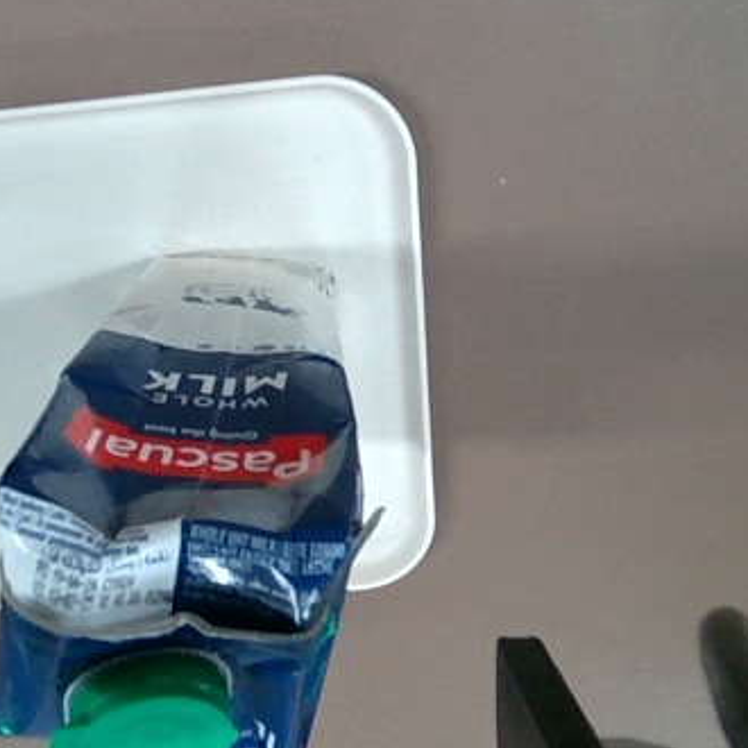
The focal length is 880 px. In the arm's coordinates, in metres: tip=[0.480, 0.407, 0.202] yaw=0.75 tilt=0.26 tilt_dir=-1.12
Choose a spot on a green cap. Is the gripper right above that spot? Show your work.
Green cap: at (150, 726)
Going straight down, the gripper lands at: (237, 653)
Error right in the picture ≈ -0.014 m
Error up in the picture ≈ -0.006 m
Picture right, in the arm's axes = (cos(yaw), sin(yaw)) = (cos(0.75), sin(0.75)) = (0.732, 0.682)
Picture up, in the arm's axes = (-sin(yaw), cos(yaw)) = (-0.682, 0.732)
Move = error right * picture right + error up * picture up = -0.014 * (0.732, 0.682) + (-0.006) * (-0.682, 0.732) = (-0.006, -0.014) m
Goal = tip + move = (0.480, 0.407) + (-0.006, -0.014) = (0.474, 0.393) m
Length of the move = sqrt((-0.006)^2 + (-0.014)^2) = 0.015 m
Lined up (within 0.02 m)? 0.015 < 0.02, so yes
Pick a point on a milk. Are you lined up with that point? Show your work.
Milk: at (180, 515)
Going straight down, the gripper lands at: (237, 653)
Error right in the picture ≈ -0.011 m
Error up in the picture ≈ 0.023 m
Picture right, in the arm's axes = (cos(yaw), sin(yaw)) = (cos(0.75), sin(0.75)) = (0.732, 0.682)
Picture up, in the arm's axes = (-sin(yaw), cos(yaw)) = (-0.682, 0.732)
Move = error right * picture right + error up * picture up = -0.011 * (0.732, 0.682) + 0.023 * (-0.682, 0.732) = (-0.024, 0.009) m
Goal = tip + move = (0.480, 0.407) + (-0.024, 0.009) = (0.456, 0.416) m
Length of the move = sqrt((-0.024)^2 + 0.009^2) = 0.026 m
Lined up (within 0.02 m)? 0.026 >= 0.02, so no
